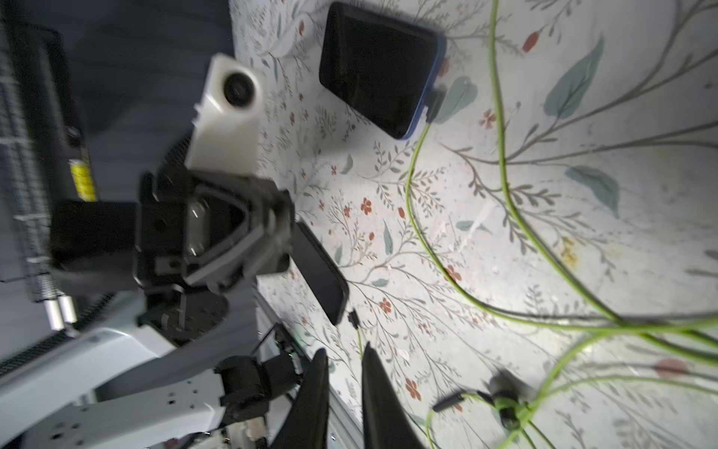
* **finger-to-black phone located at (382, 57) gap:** 20.8 centimetres.
